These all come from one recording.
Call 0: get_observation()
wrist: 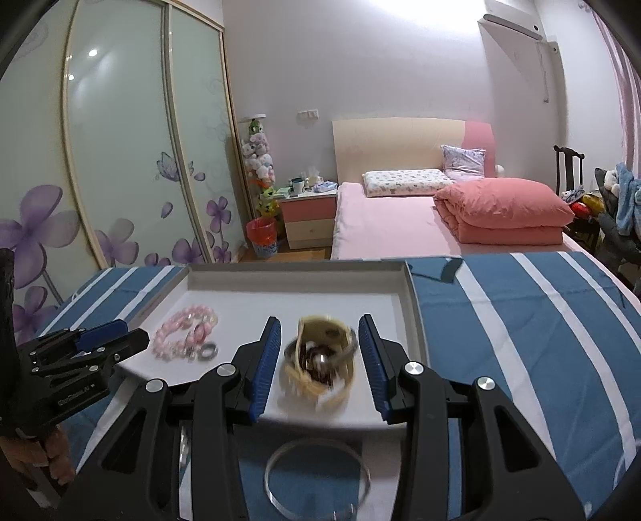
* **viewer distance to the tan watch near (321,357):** 19.2 cm
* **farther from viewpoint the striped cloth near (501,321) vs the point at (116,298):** The point at (116,298)
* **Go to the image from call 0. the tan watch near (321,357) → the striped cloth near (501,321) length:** 20.2 cm
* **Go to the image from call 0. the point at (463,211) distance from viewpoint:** 92.8 cm
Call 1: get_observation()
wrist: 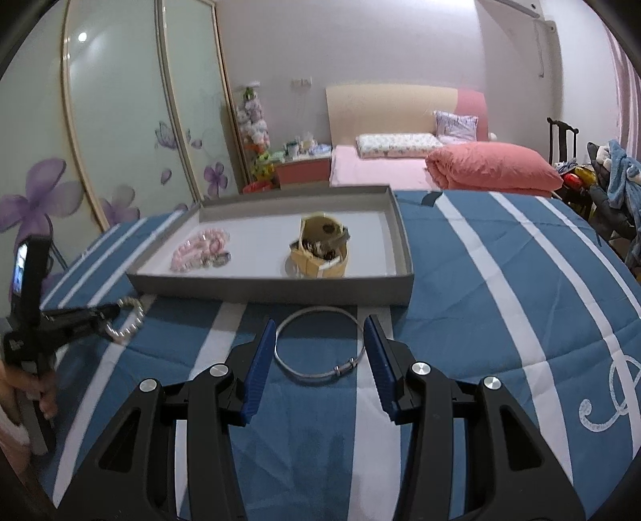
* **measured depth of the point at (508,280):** 19.8 cm
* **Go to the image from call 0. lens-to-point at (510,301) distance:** 23.5 cm
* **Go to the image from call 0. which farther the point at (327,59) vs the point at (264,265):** The point at (327,59)
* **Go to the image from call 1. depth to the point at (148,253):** 28.3 cm
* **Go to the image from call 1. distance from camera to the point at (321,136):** 200.5 cm
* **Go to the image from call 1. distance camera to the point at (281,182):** 196.8 cm
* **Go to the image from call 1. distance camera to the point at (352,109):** 178.5 cm
